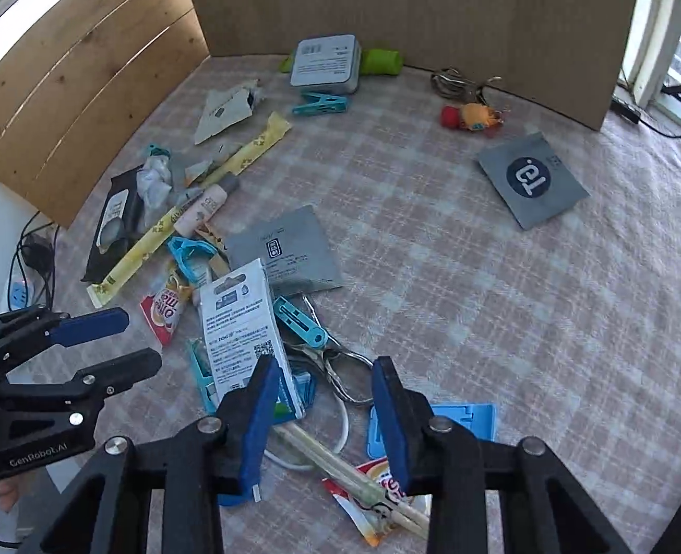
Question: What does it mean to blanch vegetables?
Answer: Boil them briefly, then cool them in ice water.

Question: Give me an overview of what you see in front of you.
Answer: I see a cloth-covered surface scattered with small items, including packets, clips, a tube, a tin and a small orange and red object. Most of the clutter is piled on the left and toward the middle, while the right side is mostly clear. Dark gripper parts with blue tips reach in from the bottom and left, and wooden and cardboard panels stand around the back.

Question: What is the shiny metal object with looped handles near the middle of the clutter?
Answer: It looks like a pair of scissors.

Question: Of the two, point (x=391, y=166) and point (x=433, y=373), which is closest to the camera?
Answer: Point (x=433, y=373).

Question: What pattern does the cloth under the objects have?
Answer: The cloth has a checked, plaid-like pattern in greyish and whitish tones.

Question: So how far away from us is the scissors at pixel (x=339, y=370) in this picture? A rough figure will do.
Answer: 198 mm.

Question: Would point (x=404, y=176) be farther from the viewpoint than point (x=286, y=351)?
Answer: Yep.

